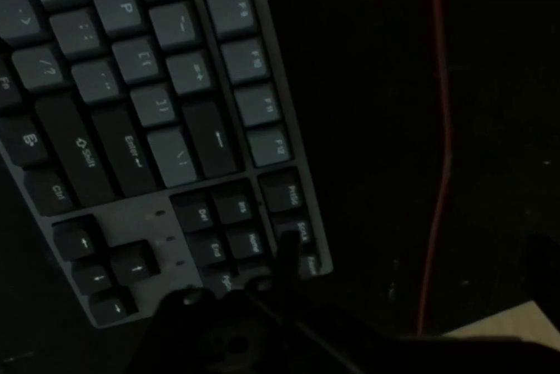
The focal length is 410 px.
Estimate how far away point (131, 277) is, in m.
0.194
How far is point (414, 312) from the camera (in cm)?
27.3
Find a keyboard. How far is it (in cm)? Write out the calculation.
Position in the image: (141, 104)
Endpoints: (10, 172), (292, 104)
Size in pixels = sqrt((292 - 10)^2 + (172 - 104)^2) = 290 px
Real size ≈ 12.5 cm
Depth = focal length * real size / size in pixels = 410 * 12.5 / 290 = 17.7 cm
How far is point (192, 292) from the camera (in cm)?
10.6
